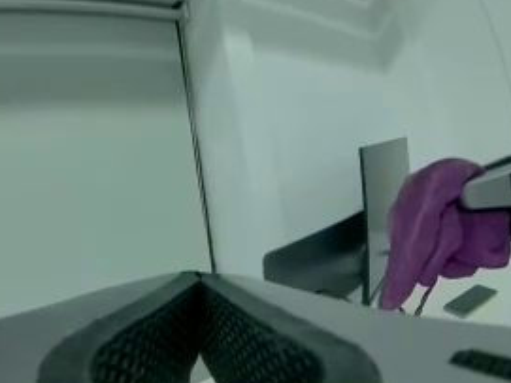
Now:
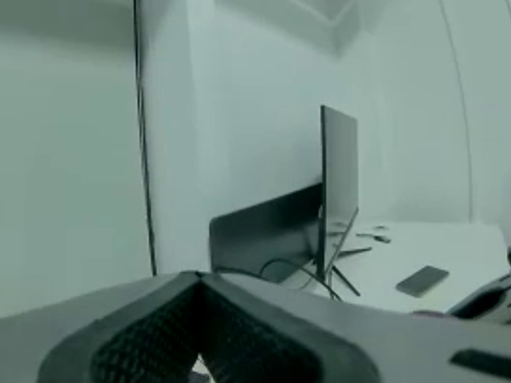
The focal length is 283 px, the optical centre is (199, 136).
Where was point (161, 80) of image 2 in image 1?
[212, 126]
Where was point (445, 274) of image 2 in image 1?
[494, 293]
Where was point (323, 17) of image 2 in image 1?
[365, 32]
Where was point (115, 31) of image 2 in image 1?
[166, 85]
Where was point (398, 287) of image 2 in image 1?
[446, 308]
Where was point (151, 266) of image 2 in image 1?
hidden
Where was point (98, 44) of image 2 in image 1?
[153, 99]
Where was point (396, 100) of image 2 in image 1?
[446, 111]
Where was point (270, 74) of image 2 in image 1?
[314, 105]
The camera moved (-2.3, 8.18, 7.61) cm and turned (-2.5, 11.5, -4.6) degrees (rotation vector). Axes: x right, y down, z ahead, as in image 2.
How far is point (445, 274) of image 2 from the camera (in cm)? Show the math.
Match in image 1: (494, 293)
Lens distortion: too large to triangulate
Depth by eye ≈ 55.4 cm
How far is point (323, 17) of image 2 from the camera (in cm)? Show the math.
Match in image 1: (365, 32)
Lens distortion: too large to triangulate
Depth by eye ≈ 126.0 cm
